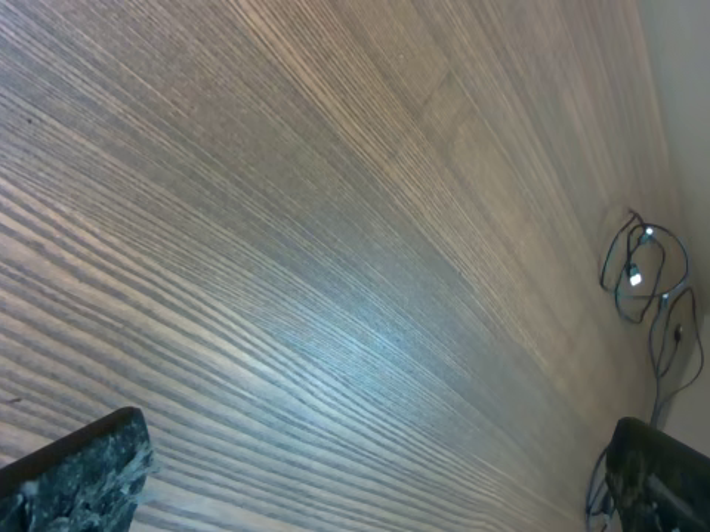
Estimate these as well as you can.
Give the depth of the spot at pixel (661,48) relative to the camera. No need to be exact.
539 millimeters, roughly.
Which one is more distant from the lens: the spot at pixel (583,210) or the spot at pixel (24,407)?
The spot at pixel (583,210) is the farther one.
Distance to the spot at pixel (650,136) exceeds distance to the spot at pixel (82,410) by how much? No need to be exact.
Just about 363 millimeters.
Estimate, in the real 3D scene, the distance from the spot at pixel (650,136) to the spot at pixel (583,210). No need to be exact.
~186 millimeters
I need to know if the spot at pixel (690,461) is closer than 47 millimeters to the camera.
nope
What is the distance between the camera and the spot at pixel (337,254)? No need to be exact.
About 303 millimeters from the camera.
